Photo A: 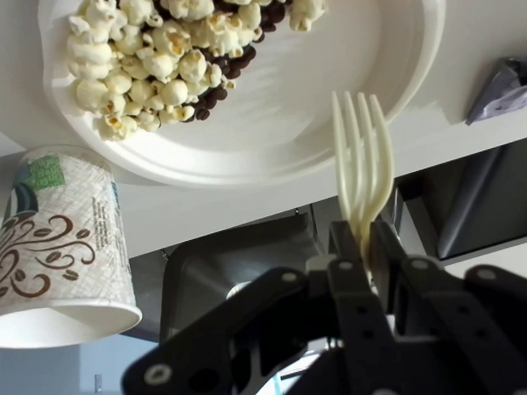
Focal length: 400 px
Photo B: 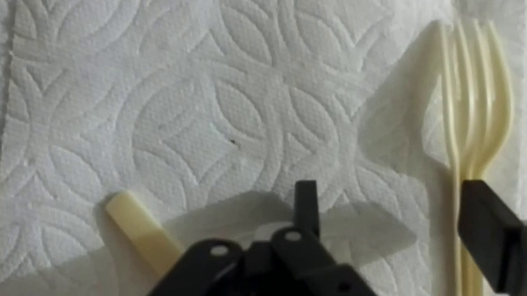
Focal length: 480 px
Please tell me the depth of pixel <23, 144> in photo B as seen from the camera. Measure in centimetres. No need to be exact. Pixel <23, 144> in photo B sits about 17 cm away.
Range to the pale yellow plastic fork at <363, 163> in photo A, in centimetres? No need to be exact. Estimated at 17 cm.
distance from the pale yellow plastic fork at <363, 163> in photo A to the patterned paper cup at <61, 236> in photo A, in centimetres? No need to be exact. Roughly 18 cm in a straight line.
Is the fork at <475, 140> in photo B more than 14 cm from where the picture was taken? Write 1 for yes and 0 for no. 1
